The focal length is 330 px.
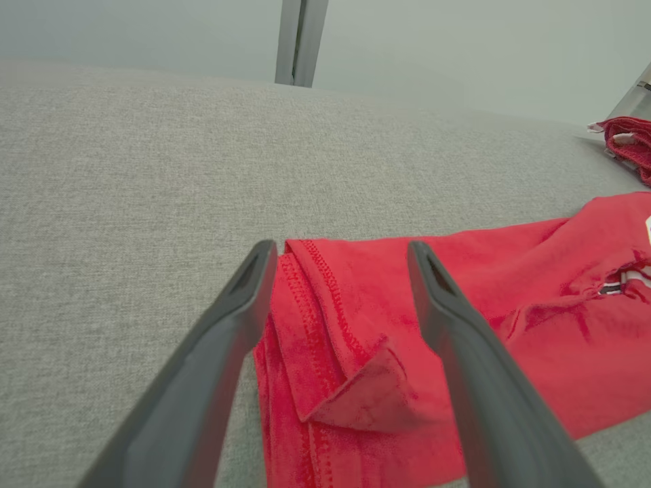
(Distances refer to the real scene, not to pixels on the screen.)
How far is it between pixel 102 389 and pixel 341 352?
9.6 cm

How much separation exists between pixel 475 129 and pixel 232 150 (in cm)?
28.3

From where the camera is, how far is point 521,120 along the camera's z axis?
457 millimetres

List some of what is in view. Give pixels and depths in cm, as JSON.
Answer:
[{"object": "garment", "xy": [542, 285], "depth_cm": 20.9}]

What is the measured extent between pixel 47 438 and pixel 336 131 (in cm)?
27.3

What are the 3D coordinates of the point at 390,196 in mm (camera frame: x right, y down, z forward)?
(49, -35, 244)

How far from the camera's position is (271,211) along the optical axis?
0.688 feet

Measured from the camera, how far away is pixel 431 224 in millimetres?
233

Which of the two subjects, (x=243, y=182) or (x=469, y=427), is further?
(x=243, y=182)

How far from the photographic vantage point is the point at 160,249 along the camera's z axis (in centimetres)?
17.5

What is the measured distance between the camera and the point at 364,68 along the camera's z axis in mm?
661

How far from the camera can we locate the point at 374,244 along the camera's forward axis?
0.639ft

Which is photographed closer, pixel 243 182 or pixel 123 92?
pixel 243 182

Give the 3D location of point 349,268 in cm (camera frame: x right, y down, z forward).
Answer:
(1.3, 1.2, 16.8)

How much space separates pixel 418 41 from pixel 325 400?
0.728 metres

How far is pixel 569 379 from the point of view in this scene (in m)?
0.175

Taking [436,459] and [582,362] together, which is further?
[582,362]

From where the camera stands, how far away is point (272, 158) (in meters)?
0.246
